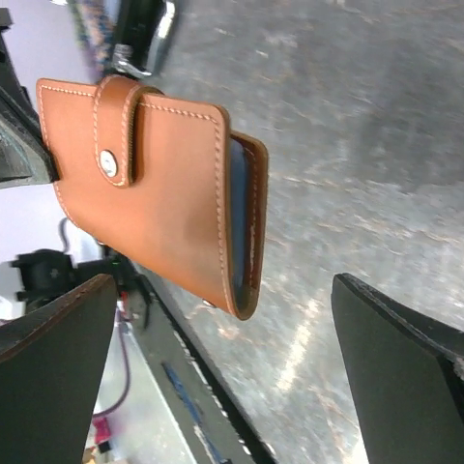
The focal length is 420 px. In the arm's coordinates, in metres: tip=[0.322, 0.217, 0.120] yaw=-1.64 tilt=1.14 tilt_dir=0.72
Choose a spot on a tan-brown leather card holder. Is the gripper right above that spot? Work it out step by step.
Tan-brown leather card holder: at (136, 140)
Spot straight below the gripper: (223, 281)
Error right in the image ~ -0.021 m
Error up in the image ~ 0.050 m
Image right, in the arm's axes = (cos(yaw), sin(yaw)) = (cos(-1.64), sin(-1.64)) = (-0.069, -0.998)
Image up, in the arm's axes = (-sin(yaw), cos(yaw)) = (0.998, -0.069)
Move = error right * image right + error up * image up = -0.021 * (-0.069, -0.998) + 0.050 * (0.998, -0.069) = (0.051, 0.018) m
Target = tip + move = (0.322, 0.217) + (0.051, 0.018) = (0.373, 0.235) m
Length of the move = sqrt(0.051**2 + 0.018**2) = 0.054 m
Lined up (within 0.02 m)? 0.054 >= 0.02, so no
